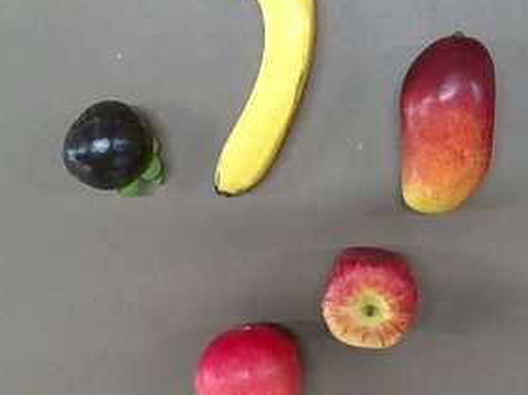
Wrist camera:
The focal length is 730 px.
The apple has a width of sixty-four millimetres.
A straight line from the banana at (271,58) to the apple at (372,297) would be one hundred seventy-three millimetres long.
